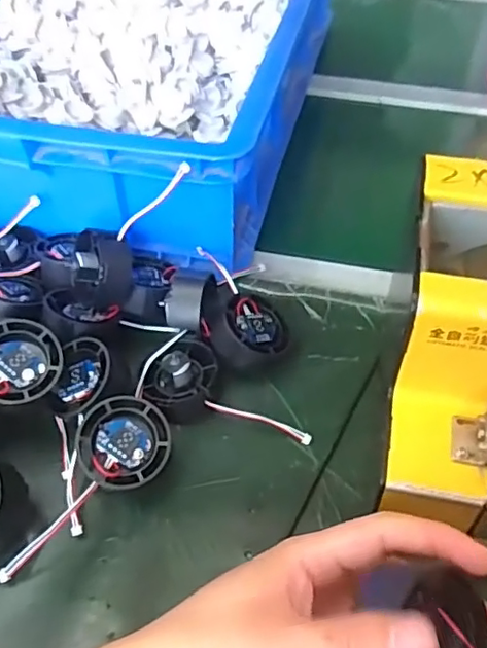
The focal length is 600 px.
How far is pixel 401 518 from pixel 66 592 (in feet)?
0.618

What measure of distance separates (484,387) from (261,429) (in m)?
0.150

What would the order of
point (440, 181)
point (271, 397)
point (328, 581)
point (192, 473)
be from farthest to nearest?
point (271, 397) → point (192, 473) → point (440, 181) → point (328, 581)

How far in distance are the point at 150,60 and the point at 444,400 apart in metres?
0.488

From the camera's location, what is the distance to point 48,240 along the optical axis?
1.541 ft

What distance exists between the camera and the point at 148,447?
351 millimetres

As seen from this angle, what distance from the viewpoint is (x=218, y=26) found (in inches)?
24.98

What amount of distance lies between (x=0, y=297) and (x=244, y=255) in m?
0.186

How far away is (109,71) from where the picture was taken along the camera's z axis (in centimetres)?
62.8

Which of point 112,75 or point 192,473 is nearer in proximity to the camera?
point 192,473

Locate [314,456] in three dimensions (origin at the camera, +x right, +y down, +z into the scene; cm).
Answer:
(4.5, 8.4, 37.4)

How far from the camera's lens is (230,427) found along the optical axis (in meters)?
0.391

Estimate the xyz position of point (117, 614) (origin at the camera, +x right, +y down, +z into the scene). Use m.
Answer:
(-0.065, 0.150, 0.307)

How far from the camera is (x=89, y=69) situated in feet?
2.064

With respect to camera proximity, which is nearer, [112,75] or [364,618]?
[364,618]

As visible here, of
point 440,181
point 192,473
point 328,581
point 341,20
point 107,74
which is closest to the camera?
point 328,581

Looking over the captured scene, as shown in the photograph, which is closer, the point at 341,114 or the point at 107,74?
the point at 107,74

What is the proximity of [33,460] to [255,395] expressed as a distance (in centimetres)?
14.6

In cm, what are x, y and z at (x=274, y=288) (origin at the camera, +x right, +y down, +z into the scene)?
(2.4, -2.8, 46.7)

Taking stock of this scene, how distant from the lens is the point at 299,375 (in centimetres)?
41.8

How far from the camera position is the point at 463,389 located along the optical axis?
29.5 cm

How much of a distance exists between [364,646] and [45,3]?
71.9 centimetres

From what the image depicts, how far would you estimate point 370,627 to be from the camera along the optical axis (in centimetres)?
19.3
